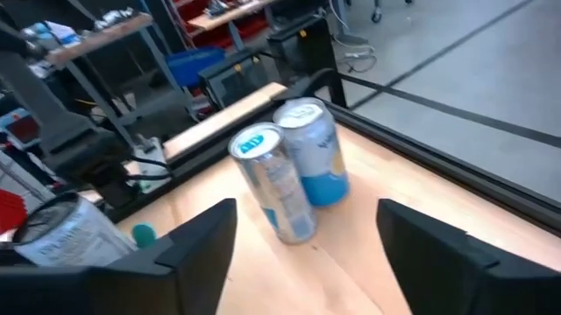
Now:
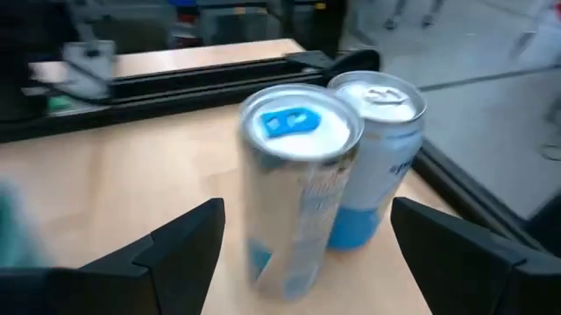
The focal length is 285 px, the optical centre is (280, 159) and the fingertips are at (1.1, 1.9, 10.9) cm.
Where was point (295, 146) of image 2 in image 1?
[254, 152]
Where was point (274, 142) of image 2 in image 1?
[246, 153]
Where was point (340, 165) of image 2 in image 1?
[276, 153]
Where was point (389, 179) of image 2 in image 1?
[324, 151]
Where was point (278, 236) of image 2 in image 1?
[268, 197]
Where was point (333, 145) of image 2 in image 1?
[269, 146]
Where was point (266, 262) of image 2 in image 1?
[275, 217]
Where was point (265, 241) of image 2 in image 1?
[265, 203]
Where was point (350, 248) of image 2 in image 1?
[332, 203]
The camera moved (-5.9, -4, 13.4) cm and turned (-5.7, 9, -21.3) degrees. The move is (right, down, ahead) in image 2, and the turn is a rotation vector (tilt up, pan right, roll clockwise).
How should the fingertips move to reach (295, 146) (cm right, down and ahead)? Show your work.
In image 1: (254, 152)
Lens distortion: small
With the camera's turn undone = (254, 152) rotated by (5.7, -9, 21.3) degrees = (218, 106)
Parallax in x = 218 - 295 = -77 px
Pixels from centre = 218 - 280 = -62 px
Depth = (focal length · move right - pixels from centre · move ahead) / parallax = (285 · (-5.9) - (-62) · 13.4) / (-77) = (-1681.5 - (-830.8)) / (-77) = -850.7 / (-77) = 11.0 cm
Right of the camera = (x - centre x) · depth / focal length = (295 - 280) · 11.0 / 285 = 0.6 cm
Down from the camera = (y - centre y) · depth / focal length = (146 - 159) · 11.0 / 285 = -0.5 cm
From the fingertips = (right, down, depth) - fingertips = (0.6, -0.5, 11.0) - (1.1, 1.9, 10.9) = (-0.5, -2.4, 0.1) cm
Is that point where the fingertips would close? no
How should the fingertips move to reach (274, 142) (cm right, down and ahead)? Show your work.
In image 1: (246, 153)
Lens distortion: small
With the camera's turn undone = (246, 153) rotated by (5.7, -9, 21.3) degrees = (210, 104)
Parallax in x = 210 - 274 = -64 px
Pixels from centre = 210 - 280 = -70 px
Depth = (focal length · move right - pixels from centre · move ahead) / parallax = (285 · (-5.9) - (-70) · 13.4) / (-64) = (-1681.5 - (-938)) / (-64) = -743.5 / (-64) = 11.6 cm
Right of the camera = (x - centre x) · depth / focal length = (274 - 280) · 11.6 / 285 = -0.2 cm
Down from the camera = (y - centre y) · depth / focal length = (142 - 159) · 11.6 / 285 = -0.7 cm
From the fingertips = (right, down, depth) - fingertips = (-0.2, -0.7, 11.6) - (1.1, 1.9, 10.9) = (-1.3, -2.6, 0.7) cm
Is that point where the fingertips would close? no
